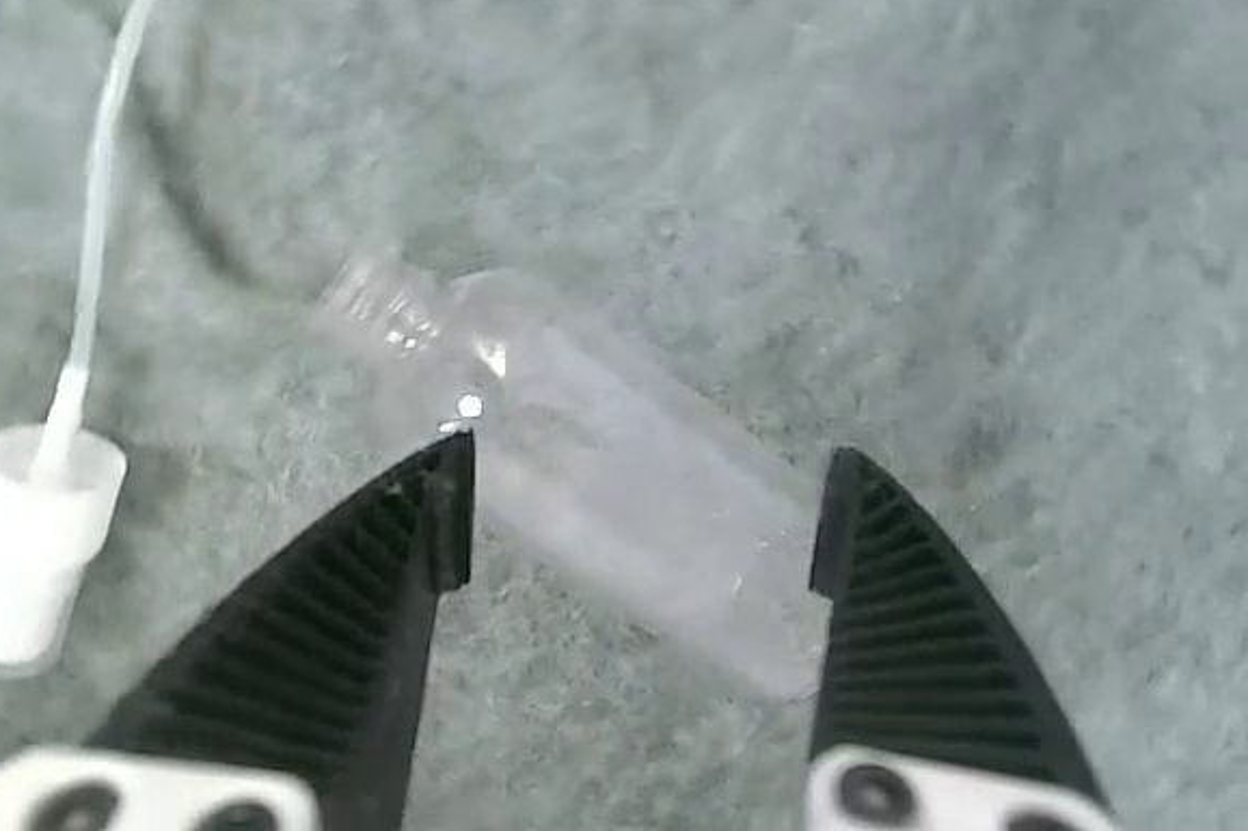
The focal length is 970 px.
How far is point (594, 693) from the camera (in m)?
0.22
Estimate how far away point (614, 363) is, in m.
0.20
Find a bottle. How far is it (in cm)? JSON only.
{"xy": [612, 469], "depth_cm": 20.6}
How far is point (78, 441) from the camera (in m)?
0.18
